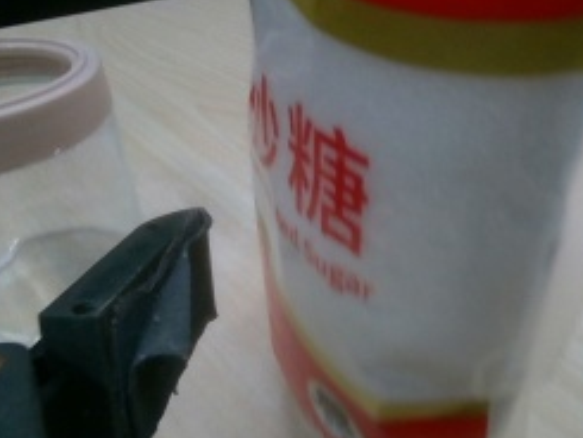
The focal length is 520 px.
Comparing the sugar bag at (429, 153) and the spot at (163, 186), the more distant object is the spot at (163, 186).
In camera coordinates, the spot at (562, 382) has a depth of seven inches.
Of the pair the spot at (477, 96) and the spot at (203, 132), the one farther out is the spot at (203, 132).
